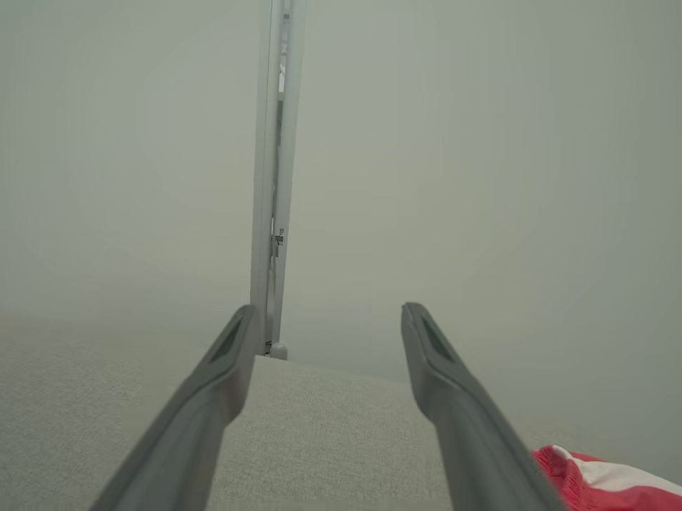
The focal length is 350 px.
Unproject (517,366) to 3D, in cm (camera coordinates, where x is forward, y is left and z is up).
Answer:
(66.3, -33.6, -21.2)

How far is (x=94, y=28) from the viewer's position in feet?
2.22

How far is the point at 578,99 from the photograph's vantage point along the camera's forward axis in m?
0.58

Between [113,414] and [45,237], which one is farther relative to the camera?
[45,237]

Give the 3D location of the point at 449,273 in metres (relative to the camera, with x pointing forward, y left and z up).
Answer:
(0.660, -0.201, -0.034)

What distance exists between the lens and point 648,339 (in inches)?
24.13

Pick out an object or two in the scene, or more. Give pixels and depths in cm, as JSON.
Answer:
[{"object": "garment", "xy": [604, 485], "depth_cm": 25.2}]

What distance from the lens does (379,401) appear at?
0.39m

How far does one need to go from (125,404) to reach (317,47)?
0.62 meters

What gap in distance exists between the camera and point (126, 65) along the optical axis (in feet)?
2.24

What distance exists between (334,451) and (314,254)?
44.2 centimetres

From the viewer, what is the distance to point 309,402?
1.216 ft

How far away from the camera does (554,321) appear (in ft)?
2.10

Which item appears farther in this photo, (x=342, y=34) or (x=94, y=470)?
(x=342, y=34)

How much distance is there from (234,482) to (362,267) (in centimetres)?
47.8

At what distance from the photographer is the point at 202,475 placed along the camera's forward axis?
67mm

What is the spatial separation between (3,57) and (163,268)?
0.56 metres

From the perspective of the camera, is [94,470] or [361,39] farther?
[361,39]
